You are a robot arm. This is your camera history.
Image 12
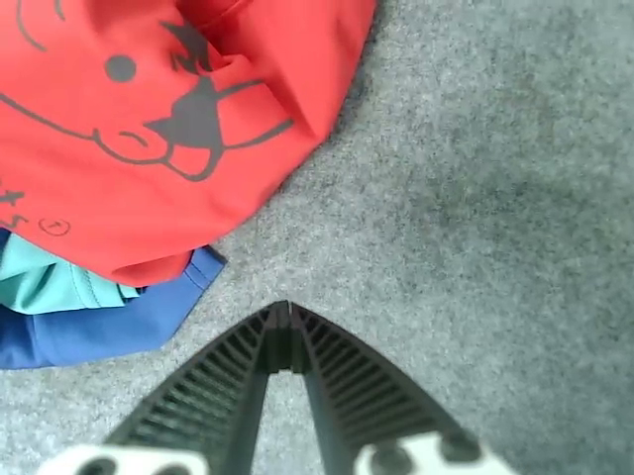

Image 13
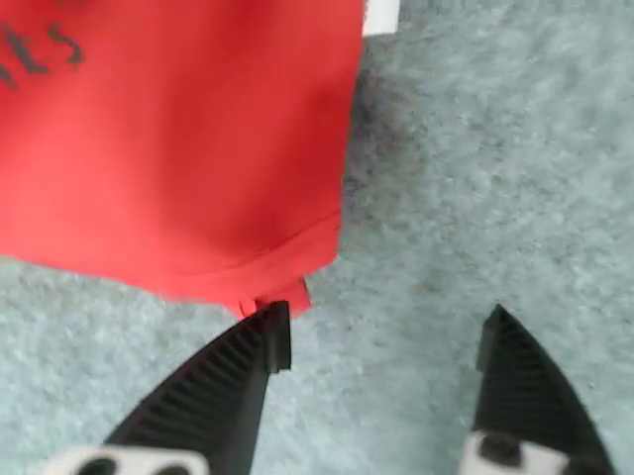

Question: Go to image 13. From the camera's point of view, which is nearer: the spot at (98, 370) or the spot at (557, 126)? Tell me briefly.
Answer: Going with the spot at (557, 126).

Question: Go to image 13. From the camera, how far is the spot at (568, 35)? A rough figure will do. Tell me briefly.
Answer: About 15 centimeters from the camera.

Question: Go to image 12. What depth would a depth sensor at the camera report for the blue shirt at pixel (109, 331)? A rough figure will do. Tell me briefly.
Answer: Estimated at 23 centimeters.

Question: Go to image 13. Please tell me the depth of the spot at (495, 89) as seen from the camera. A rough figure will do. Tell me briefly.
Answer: 15 centimeters from the camera.

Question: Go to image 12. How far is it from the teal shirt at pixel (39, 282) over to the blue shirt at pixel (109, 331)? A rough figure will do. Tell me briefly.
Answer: That's roughly 4 centimeters.

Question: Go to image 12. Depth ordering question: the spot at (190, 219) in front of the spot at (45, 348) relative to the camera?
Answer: yes

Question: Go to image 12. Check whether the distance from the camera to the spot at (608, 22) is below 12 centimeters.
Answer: no

